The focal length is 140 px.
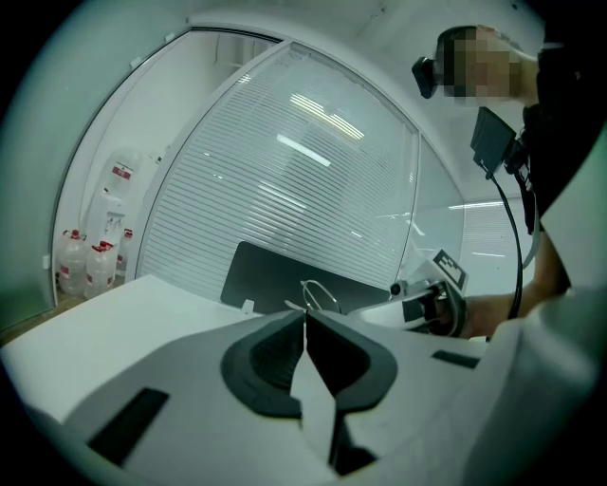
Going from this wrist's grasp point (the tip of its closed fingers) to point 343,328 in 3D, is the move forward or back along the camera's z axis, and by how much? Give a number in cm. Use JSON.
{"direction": "back", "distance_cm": 3.6}

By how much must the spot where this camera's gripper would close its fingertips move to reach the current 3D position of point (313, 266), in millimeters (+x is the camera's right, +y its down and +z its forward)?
(28, 39, 435)

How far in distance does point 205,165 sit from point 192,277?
408 mm

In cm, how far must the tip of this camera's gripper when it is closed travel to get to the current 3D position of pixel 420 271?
16.1

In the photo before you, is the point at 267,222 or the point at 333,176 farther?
the point at 333,176

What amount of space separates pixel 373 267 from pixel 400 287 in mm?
539

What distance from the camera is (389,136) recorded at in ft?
2.441

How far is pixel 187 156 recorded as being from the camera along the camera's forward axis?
1.311 ft

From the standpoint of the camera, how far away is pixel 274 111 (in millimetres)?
498

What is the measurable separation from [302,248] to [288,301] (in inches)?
8.22

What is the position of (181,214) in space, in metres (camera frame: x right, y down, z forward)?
(-0.430, -0.096, 0.409)

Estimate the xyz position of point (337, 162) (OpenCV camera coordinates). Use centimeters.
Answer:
(15.3, -36.8, 60.4)

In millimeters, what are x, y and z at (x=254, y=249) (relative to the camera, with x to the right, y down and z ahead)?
(-165, 23, 464)

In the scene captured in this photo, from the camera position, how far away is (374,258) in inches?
27.07

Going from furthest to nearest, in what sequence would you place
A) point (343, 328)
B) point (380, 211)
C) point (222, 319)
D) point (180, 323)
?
point (380, 211) > point (222, 319) > point (180, 323) > point (343, 328)

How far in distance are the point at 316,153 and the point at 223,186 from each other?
1.338 feet

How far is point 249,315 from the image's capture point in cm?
45.8

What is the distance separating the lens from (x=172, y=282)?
401mm

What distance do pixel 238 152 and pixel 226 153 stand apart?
0.047 meters

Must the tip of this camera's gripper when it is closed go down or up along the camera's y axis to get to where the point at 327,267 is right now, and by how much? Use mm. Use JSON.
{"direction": "down", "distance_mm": 52}

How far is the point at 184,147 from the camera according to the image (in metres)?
0.391

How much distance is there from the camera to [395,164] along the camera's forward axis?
750 millimetres

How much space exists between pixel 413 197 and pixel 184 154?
127.0 centimetres

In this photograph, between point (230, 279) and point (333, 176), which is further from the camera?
point (333, 176)

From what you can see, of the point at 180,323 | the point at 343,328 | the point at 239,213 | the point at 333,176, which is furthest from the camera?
the point at 333,176

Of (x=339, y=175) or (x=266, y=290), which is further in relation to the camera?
(x=339, y=175)

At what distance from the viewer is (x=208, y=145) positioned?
1.388 feet
